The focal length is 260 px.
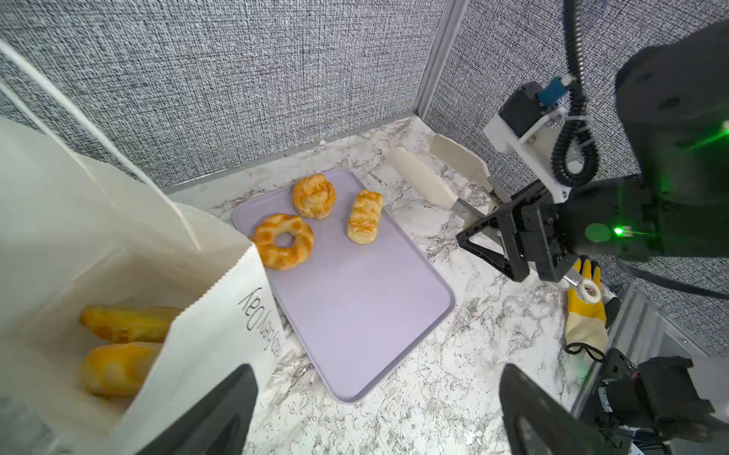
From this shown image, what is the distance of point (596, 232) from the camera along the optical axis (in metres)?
0.188

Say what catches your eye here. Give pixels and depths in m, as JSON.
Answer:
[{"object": "paper bag", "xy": [118, 256], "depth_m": 0.297}]

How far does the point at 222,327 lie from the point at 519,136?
26.8cm

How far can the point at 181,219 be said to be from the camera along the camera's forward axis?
0.603ft

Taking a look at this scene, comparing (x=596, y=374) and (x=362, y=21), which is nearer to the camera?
(x=596, y=374)

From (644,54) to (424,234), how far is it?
16.61 inches

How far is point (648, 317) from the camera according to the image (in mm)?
564

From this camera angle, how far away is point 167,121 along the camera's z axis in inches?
17.06

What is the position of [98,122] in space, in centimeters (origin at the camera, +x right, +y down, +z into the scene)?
(-41.6, -15.5, 38.0)

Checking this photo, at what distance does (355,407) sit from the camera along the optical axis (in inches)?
14.03

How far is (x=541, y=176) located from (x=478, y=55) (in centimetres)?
61.7

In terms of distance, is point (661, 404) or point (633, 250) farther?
point (661, 404)

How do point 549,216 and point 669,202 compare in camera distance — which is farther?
point 549,216

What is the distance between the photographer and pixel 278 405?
0.339m

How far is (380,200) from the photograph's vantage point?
20.38 inches

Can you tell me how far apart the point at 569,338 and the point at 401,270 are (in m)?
0.337

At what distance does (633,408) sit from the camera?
387 mm

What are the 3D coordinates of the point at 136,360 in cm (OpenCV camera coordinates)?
(-18.8, 9.3, 19.8)
